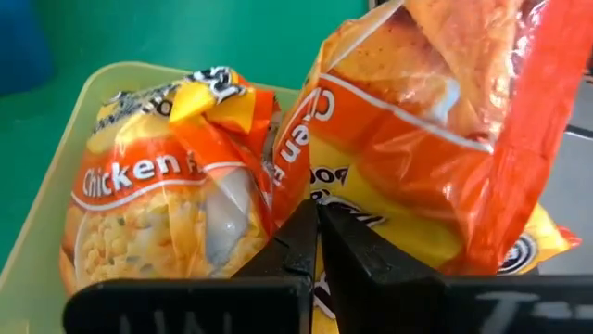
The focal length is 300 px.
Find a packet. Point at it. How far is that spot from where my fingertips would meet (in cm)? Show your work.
Where the fingertips would meet: pixel (323, 216), depth: about 10.9 cm
Packet: pixel (417, 142), depth: about 8.6 cm
Ahead = object depth - fingertip depth = 8.6 - 10.9 = -2.3 cm
Right of the fingertips: about 2.5 cm
Down from the fingertips: about -2.5 cm
Straight-line distance = sqrt(ahead^2 + right^2 + down^2) = sqrt((-2.3)^2 + 2.5^2 + (-2.5)^2) = 4.2 cm
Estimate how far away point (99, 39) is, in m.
0.226
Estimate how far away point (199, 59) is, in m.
0.241
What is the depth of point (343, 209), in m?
0.097
